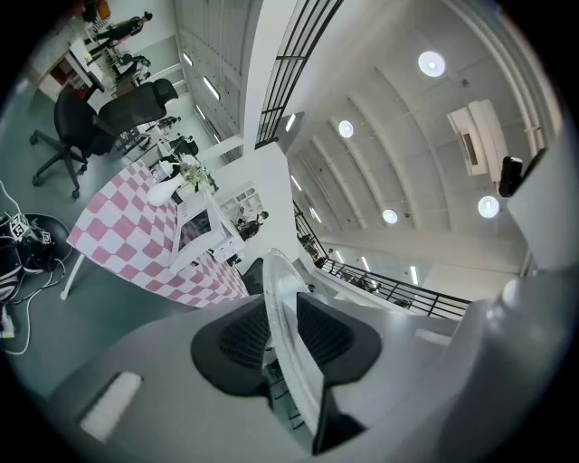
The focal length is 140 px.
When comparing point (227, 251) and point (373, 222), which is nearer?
point (227, 251)

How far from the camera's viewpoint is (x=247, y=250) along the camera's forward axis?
3965 mm

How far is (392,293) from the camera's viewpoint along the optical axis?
315.6cm

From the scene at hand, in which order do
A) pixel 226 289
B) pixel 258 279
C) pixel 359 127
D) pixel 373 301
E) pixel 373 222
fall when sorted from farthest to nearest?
1. pixel 373 222
2. pixel 359 127
3. pixel 373 301
4. pixel 258 279
5. pixel 226 289

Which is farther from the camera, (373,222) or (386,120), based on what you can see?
(373,222)

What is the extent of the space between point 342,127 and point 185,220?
4657 millimetres

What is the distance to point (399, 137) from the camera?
301.9 cm

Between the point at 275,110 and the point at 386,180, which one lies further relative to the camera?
the point at 386,180

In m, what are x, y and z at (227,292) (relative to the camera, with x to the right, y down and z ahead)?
(-0.370, 0.401, 0.789)

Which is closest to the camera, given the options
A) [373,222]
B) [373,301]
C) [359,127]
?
[373,301]

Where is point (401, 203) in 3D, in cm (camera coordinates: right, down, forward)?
(440.0, -99.3, 424.7)

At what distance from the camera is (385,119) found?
300.1 cm

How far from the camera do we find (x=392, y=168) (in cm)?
386.7

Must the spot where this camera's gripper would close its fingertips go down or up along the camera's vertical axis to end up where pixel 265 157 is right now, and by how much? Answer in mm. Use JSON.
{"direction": "up", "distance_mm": 2476}

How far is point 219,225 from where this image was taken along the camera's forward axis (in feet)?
1.522

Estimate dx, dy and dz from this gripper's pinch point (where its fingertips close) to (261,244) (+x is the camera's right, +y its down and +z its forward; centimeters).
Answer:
(-73.4, 39.7, 401.1)

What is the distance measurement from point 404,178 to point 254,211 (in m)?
5.108

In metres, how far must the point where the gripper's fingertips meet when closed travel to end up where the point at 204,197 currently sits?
0.828

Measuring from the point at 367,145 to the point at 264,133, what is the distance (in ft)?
12.122

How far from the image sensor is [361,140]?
163.81 inches

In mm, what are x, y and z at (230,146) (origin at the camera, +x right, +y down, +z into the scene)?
(-1498, -2253, 3221)

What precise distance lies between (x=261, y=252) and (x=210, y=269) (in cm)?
344.5

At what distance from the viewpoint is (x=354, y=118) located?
150.15 inches

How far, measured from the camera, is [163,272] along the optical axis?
0.436m

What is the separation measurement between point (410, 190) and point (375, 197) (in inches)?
55.78

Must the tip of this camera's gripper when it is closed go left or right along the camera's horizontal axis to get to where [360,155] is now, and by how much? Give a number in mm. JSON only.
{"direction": "right", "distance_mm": 2903}

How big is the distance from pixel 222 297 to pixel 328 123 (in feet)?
21.734
